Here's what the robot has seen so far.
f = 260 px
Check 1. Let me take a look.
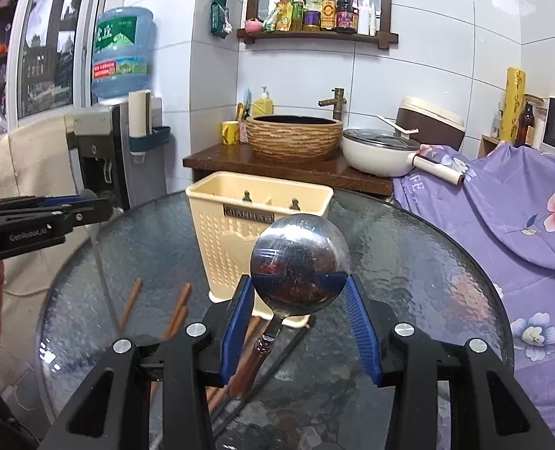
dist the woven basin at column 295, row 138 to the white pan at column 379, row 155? 284 millimeters
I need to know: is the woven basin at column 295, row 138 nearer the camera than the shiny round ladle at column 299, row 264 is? No
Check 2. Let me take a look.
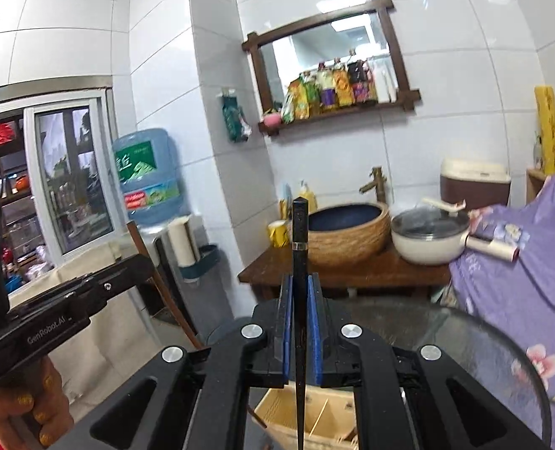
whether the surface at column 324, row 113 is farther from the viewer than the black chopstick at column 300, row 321 Yes
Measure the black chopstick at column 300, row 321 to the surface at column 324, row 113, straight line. 1063 millimeters
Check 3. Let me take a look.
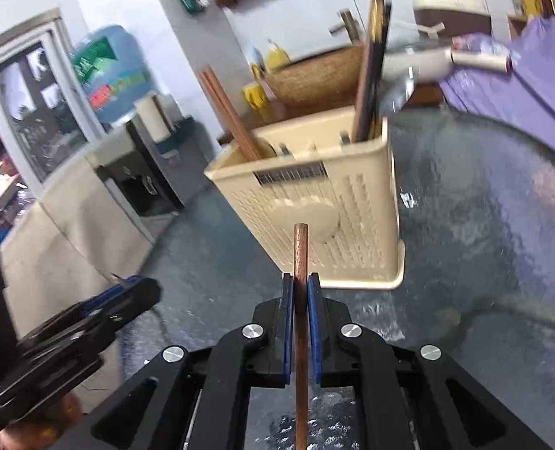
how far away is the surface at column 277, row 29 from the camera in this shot 936 millimeters
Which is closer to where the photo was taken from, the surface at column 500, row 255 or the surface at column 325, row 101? The surface at column 500, row 255
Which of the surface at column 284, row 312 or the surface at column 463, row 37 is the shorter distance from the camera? The surface at column 284, row 312
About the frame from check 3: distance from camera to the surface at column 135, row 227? 1112 millimeters
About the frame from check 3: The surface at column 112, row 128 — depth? 873 millimeters
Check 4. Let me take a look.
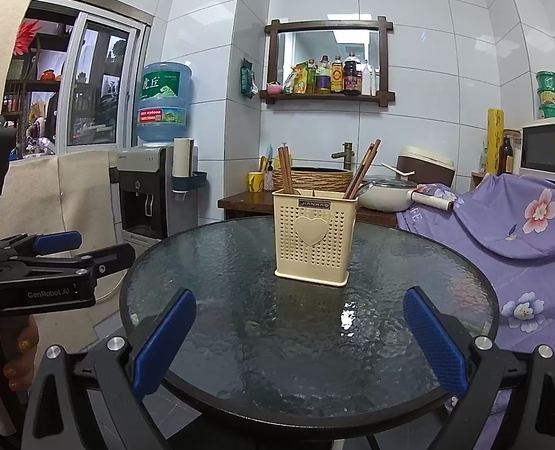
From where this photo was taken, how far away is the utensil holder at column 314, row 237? 430 millimeters
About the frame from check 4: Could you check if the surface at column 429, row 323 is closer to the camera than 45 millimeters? No
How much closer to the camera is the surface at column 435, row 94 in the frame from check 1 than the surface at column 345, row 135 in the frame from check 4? 432 millimeters
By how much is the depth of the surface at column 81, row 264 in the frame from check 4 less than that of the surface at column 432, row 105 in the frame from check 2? 755 millimeters
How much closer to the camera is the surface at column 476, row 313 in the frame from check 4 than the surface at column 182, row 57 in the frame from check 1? 517 millimeters
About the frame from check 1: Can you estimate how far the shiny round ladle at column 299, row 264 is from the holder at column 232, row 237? 155 millimeters
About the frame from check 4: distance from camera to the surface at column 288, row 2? 1221 millimeters
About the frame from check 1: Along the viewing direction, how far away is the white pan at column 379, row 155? 741 millimeters
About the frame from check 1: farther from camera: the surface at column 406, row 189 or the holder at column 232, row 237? The surface at column 406, row 189
